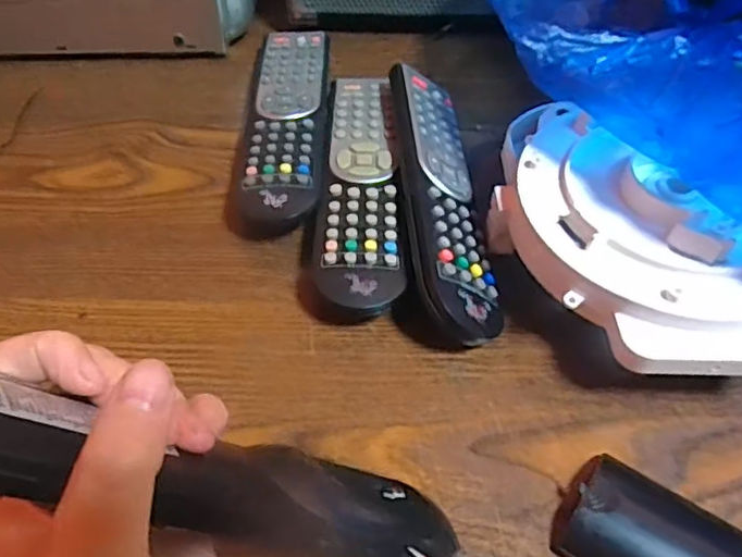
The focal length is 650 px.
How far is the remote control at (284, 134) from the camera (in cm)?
42.4
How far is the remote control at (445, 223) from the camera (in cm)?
36.2
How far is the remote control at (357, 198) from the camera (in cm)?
37.9
